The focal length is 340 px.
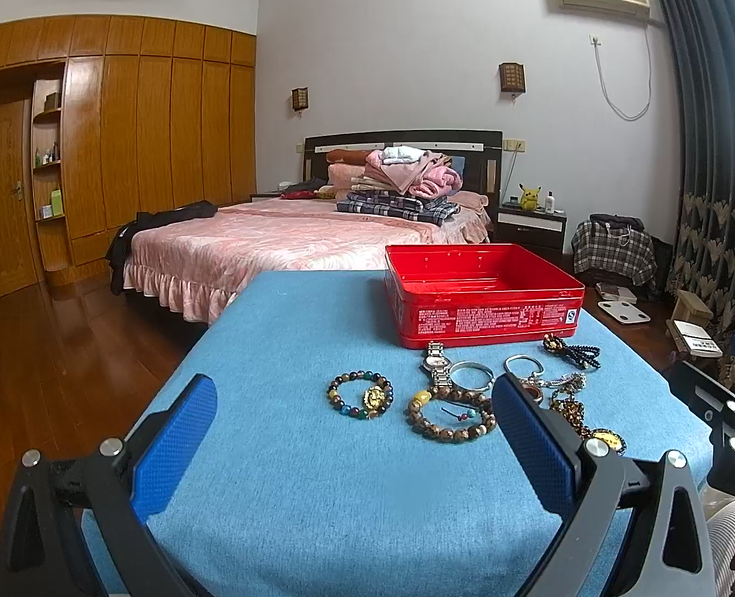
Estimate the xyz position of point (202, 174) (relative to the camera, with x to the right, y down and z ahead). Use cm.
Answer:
(-172.4, -128.6, 302.1)

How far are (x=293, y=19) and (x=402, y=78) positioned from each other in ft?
5.336

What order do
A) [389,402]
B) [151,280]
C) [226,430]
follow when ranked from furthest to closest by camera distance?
[151,280], [389,402], [226,430]

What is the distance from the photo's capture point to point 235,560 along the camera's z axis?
13.8 cm

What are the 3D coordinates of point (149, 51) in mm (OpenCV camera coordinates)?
(-2052, -2326, 1995)

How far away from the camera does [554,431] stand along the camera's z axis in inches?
2.87

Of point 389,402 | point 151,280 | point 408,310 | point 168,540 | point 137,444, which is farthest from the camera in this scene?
point 151,280

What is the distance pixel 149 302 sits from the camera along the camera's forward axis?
1.902 meters

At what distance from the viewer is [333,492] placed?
19.5 centimetres

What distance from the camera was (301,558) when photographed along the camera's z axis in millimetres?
146

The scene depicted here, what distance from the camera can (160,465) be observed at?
0.066 meters

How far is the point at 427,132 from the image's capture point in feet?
8.070

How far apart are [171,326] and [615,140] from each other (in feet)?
10.373

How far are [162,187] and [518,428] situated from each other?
3.460 meters

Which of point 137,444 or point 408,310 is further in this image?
point 408,310

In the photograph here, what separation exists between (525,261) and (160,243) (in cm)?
139.3

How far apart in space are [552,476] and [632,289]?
248.6 cm

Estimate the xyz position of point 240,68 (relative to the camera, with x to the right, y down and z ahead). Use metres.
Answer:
(-1.441, -2.627, 2.966)

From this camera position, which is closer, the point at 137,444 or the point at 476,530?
the point at 137,444

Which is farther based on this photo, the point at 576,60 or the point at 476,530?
the point at 576,60

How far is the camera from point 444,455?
225mm

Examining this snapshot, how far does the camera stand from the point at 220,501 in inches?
6.98

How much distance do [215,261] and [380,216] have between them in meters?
0.844
